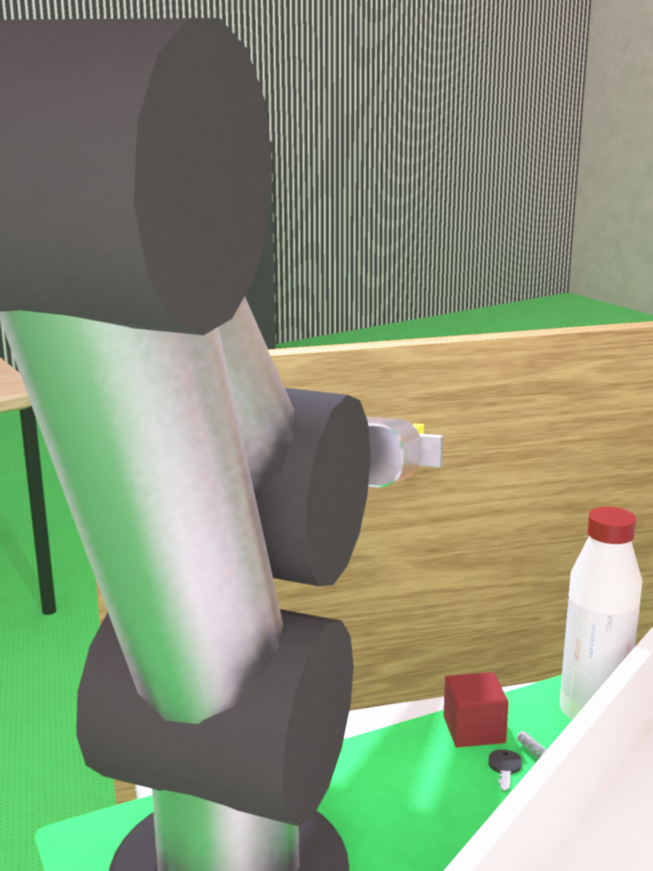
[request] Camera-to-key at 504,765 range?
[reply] About 68.6 cm.
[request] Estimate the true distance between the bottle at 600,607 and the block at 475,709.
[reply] About 10.5 cm.
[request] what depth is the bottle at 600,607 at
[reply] About 69.7 cm.
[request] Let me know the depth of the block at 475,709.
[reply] About 69.8 cm.
